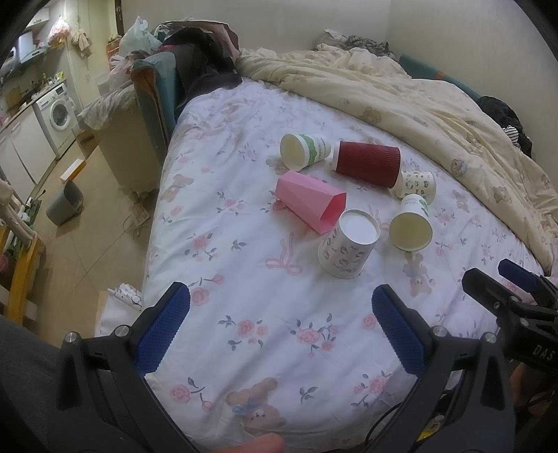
Input: As a diptych made by cutting this image in two, which panel shows the dark red ribbed cup at (375, 164), right or left?
Output: right
Input: Is it false that the green-printed white cup at (301, 151) is closer to the camera than the small animal-print cup at (344, 252)?
Output: yes
